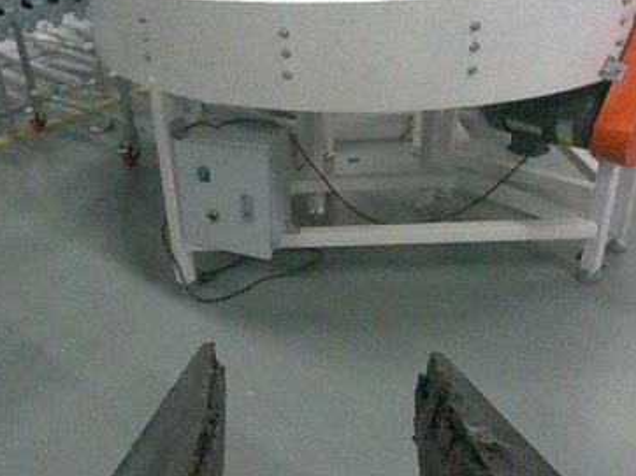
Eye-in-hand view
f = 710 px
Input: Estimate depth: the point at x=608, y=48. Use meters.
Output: 1.57
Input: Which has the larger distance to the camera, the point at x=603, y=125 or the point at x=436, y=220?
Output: point at x=436, y=220
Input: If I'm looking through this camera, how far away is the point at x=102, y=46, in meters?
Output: 1.78
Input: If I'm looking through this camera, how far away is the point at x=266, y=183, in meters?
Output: 1.70
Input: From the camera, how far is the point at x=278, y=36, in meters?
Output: 1.43
